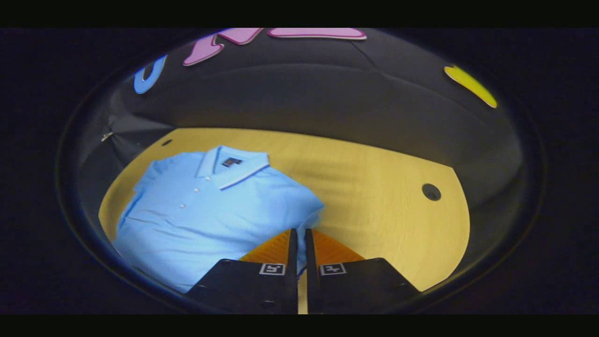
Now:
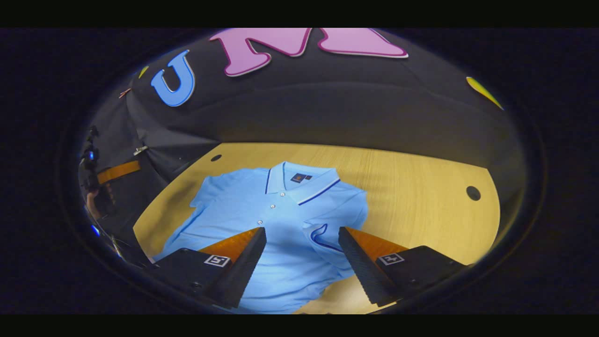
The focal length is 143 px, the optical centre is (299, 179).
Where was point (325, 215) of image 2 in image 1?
[245, 202]
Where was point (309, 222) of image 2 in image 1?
[227, 208]
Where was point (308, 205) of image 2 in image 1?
[230, 191]
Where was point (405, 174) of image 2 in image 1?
[352, 164]
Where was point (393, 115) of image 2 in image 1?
[342, 97]
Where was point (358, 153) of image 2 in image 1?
[299, 138]
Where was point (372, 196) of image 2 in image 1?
[302, 185]
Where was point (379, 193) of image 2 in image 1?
[312, 182]
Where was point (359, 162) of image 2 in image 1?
[296, 148]
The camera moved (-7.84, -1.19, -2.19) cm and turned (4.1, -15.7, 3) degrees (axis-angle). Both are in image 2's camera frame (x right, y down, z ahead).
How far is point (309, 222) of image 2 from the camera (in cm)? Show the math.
Same point in image 1: (227, 208)
Lens distortion: too large to triangulate
Estimated depth: about 25.9 cm
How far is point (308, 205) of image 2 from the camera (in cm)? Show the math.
Same point in image 1: (230, 191)
Lens distortion: too large to triangulate
Estimated depth: about 28.6 cm
